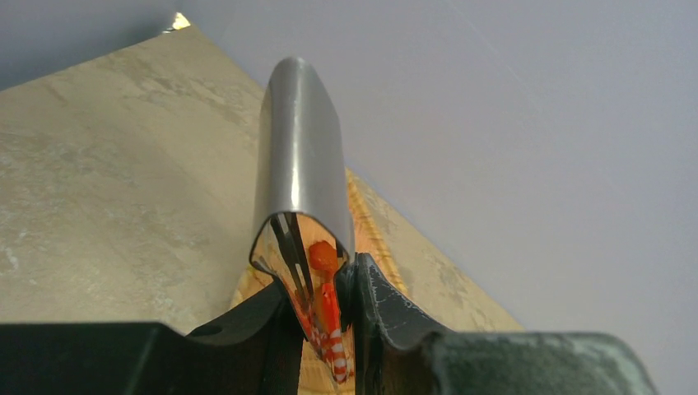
whether point (21, 216) is farther from the viewer than point (681, 53)
Answer:
No.
point (576, 252) further than 40 centimetres from cam
Answer:
Yes.
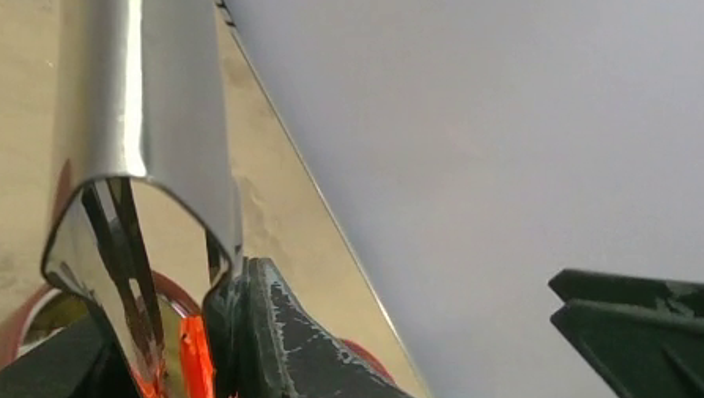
whether point (353, 224) is farther from the viewer than point (259, 203)
Answer:
Yes.
point (679, 195) further than 30 centimetres from cam
Answer:
Yes.
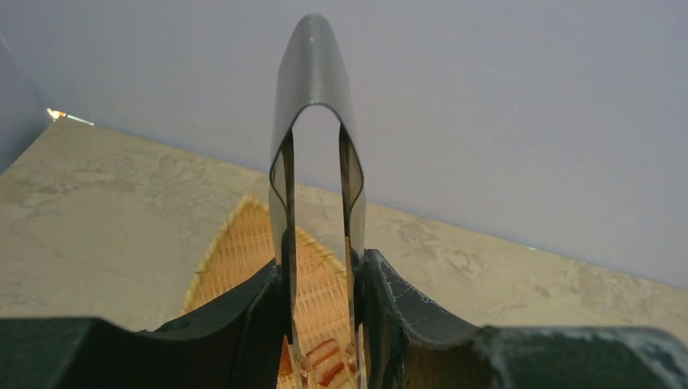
whether point (527, 175) is farther from the viewer than point (382, 207)
Answer:
No.
point (642, 262) further than 96 centimetres from cam
Answer:
No.
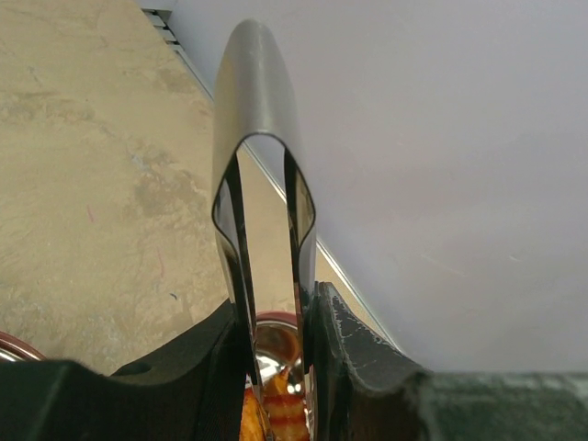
whether point (135, 210) is farther from the viewer than point (491, 234)
Answer:
No.
point (502, 33) further than 20 centimetres from cam
Answer:
Yes.
